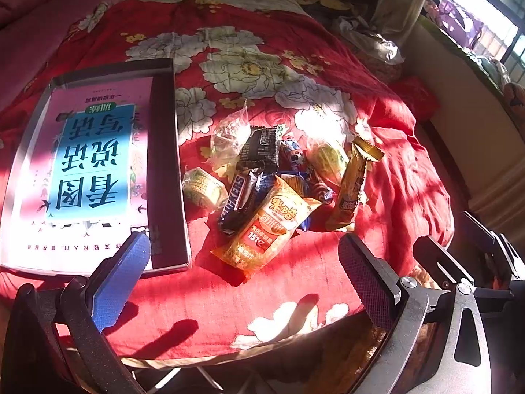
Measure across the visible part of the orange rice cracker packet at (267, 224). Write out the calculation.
Physical span ≈ 8.8 cm
Edges: (233, 266), (295, 192)
Span in pixels = √((295 - 233)² + (266 - 192)²) = 97 px
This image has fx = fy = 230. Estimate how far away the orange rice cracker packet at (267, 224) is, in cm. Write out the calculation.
Distance = focal length · physical span / span in pixels = 230 · 8.8 / 97 = 20.9 cm
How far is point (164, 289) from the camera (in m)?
0.177
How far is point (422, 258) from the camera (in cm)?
10.4
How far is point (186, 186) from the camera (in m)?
0.210
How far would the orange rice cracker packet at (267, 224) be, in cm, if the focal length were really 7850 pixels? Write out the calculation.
Distance = focal length · physical span / span in pixels = 7850 · 8.8 / 97 = 712.2 cm
